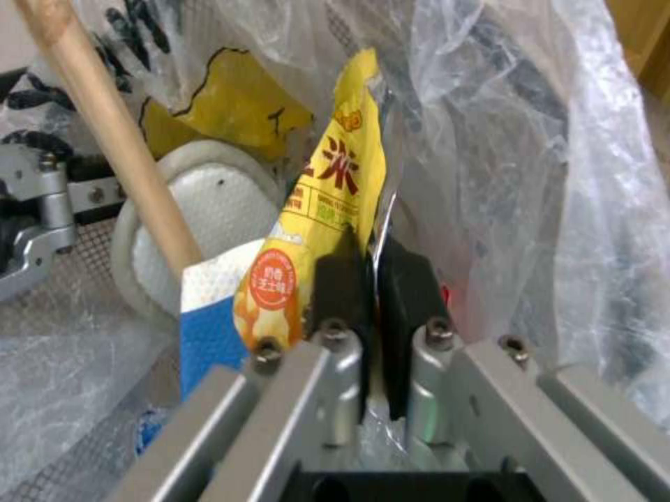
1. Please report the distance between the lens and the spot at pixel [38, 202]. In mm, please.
136mm
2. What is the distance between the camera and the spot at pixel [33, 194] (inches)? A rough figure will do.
5in
